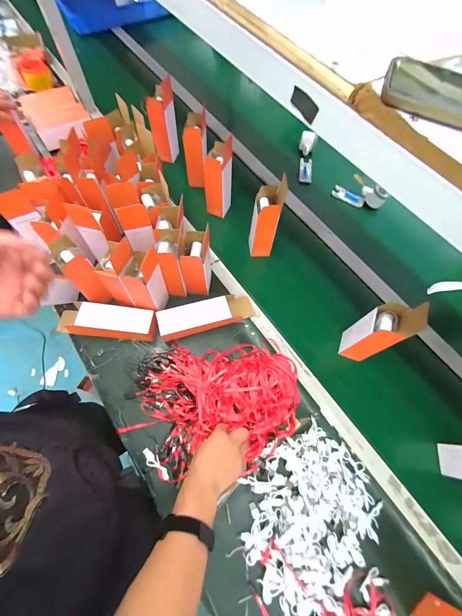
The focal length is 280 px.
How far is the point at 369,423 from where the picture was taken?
29.72 inches

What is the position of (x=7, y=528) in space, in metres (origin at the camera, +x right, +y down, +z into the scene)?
(-0.191, 0.189, 0.239)

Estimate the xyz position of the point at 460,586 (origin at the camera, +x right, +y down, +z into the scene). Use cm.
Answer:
(44.0, 53.4, 53.5)

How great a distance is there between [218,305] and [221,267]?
16.0cm

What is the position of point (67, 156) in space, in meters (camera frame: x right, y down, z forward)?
(-0.420, -0.389, 0.717)

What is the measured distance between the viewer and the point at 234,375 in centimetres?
63.4

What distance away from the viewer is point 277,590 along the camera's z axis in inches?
20.11

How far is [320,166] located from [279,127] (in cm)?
113.9

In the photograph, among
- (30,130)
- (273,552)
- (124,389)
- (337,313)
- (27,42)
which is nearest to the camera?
(273,552)

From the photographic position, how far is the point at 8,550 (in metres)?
0.23

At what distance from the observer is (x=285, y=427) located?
2.099 ft

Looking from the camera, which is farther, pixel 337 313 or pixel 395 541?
pixel 337 313

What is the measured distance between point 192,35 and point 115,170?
1182 mm

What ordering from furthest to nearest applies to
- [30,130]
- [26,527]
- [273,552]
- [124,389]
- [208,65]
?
[208,65], [30,130], [124,389], [273,552], [26,527]

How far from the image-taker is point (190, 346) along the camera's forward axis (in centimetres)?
72.3

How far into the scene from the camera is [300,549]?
521mm

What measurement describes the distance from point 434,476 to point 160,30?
213.3cm

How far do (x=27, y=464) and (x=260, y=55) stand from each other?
0.51 meters

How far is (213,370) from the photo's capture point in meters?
0.65

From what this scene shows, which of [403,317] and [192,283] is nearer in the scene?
[403,317]

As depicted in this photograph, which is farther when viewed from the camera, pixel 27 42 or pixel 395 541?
pixel 27 42

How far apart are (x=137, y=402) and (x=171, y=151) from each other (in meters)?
0.88

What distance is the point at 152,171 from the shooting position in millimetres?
701
